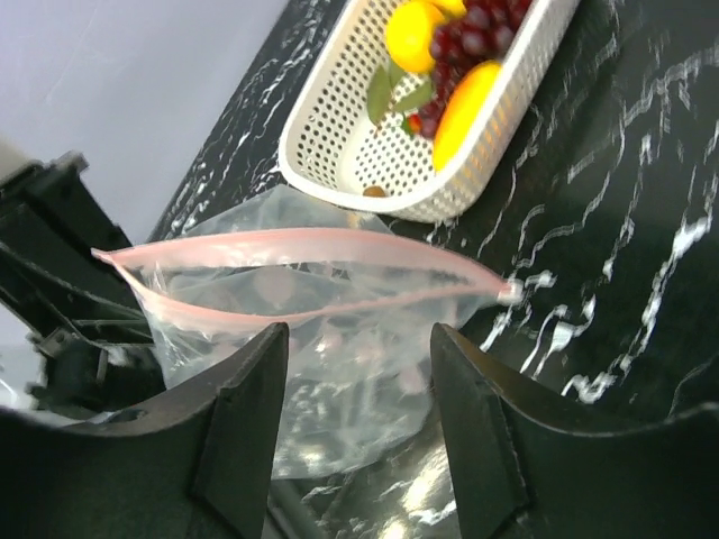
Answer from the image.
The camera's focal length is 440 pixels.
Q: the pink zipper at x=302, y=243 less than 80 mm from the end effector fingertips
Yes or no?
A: yes
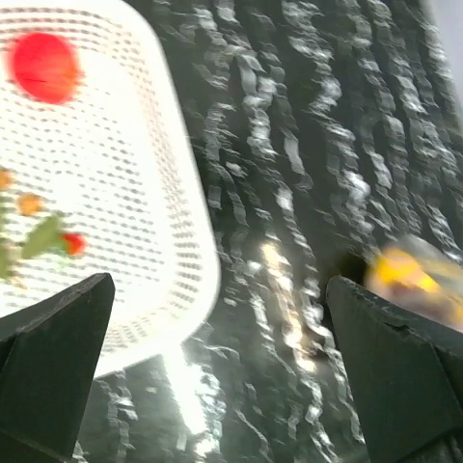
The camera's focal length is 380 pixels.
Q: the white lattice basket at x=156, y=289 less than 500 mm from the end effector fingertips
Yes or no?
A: yes
